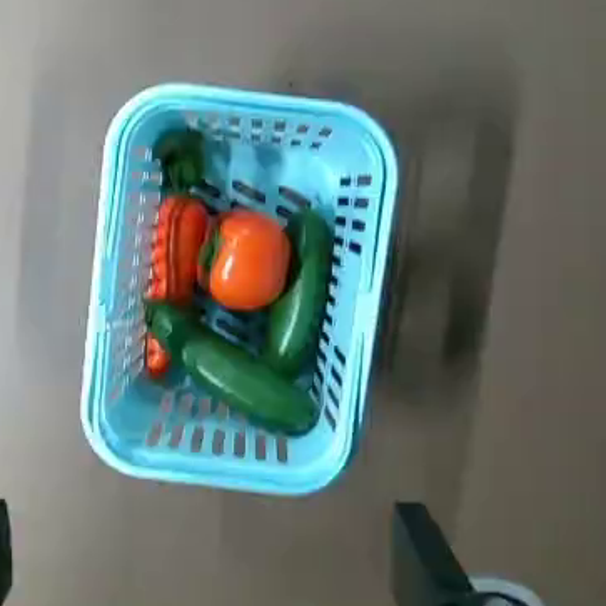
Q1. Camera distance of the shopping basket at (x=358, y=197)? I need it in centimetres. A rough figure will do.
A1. about 49 cm

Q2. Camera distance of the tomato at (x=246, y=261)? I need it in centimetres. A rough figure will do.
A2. about 52 cm

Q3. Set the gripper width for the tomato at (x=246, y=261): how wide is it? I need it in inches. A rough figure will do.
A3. about 3 in

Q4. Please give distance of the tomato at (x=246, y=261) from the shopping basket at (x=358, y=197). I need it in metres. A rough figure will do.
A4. about 0.10 m

